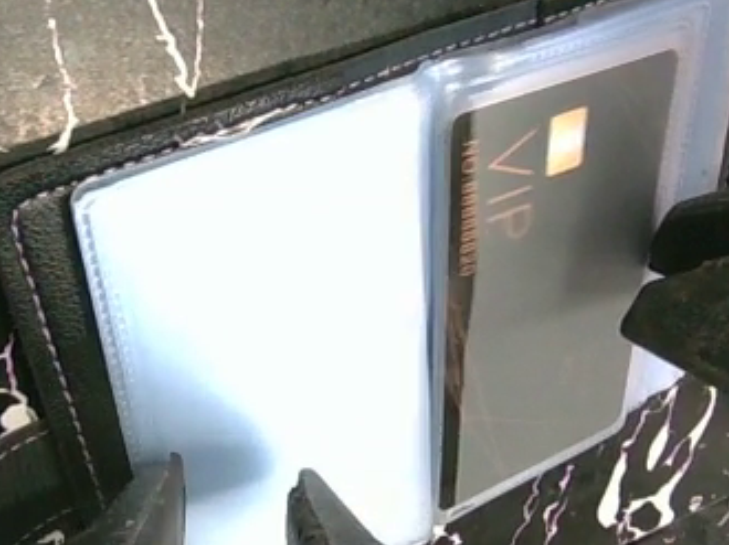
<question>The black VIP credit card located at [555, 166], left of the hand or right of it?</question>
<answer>Right.</answer>
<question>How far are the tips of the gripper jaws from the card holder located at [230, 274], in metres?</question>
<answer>0.036 metres.</answer>
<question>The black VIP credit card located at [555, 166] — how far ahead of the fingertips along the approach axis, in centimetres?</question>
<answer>5.0 centimetres.</answer>
